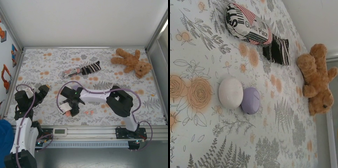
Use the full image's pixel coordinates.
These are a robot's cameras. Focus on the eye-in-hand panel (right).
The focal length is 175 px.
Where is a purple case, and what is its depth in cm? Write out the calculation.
Location: (251, 100)
Edges: (250, 87), (250, 114)
Span in the image = 114 - 87 = 27 px
Physical span ≈ 4.8 cm
Depth = focal length * physical span / span in the image = 175 * 4.8 / 27 = 31.1 cm
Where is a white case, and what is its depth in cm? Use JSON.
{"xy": [230, 93], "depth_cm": 26.0}
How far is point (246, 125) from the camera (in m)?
0.317
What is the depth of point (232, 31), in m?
0.299
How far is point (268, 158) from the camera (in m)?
0.371
